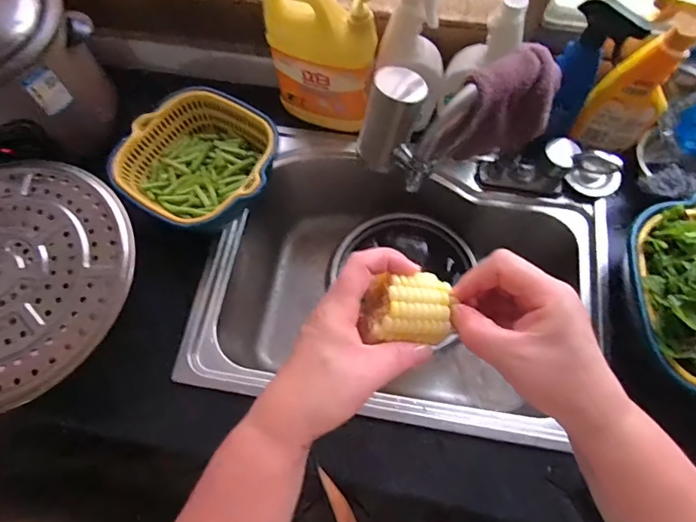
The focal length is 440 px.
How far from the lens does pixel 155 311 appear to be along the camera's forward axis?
2.608 feet

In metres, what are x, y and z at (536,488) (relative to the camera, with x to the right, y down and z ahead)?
(0.218, 0.264, 0.510)

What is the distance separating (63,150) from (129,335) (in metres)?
0.31

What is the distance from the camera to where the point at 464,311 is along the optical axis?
0.966ft

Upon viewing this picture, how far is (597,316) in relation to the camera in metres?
0.62

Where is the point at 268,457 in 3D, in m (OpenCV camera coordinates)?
(-0.046, 0.114, 0.255)

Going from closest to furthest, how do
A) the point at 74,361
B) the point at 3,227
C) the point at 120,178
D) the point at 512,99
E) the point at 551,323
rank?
1. the point at 551,323
2. the point at 512,99
3. the point at 74,361
4. the point at 3,227
5. the point at 120,178

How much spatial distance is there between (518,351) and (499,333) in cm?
1.5

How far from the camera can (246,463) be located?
0.25 metres

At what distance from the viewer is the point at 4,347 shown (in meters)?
0.50

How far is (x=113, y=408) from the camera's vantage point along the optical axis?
2.304 feet

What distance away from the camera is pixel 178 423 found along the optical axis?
2.523 ft

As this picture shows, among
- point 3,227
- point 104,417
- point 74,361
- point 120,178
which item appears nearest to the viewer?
point 74,361

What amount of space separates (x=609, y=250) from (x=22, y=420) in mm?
887

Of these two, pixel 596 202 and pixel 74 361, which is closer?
pixel 74 361

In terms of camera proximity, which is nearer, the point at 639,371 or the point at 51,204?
the point at 51,204

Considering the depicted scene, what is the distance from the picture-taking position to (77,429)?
0.65 m

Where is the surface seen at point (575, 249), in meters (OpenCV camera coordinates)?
(0.346, -0.018, 0.668)

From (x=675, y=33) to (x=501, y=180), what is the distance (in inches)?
10.19

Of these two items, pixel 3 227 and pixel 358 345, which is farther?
pixel 3 227

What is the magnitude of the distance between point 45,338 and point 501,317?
49.5 centimetres

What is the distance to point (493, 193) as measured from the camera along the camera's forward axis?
0.70 metres

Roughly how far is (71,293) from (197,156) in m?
0.28
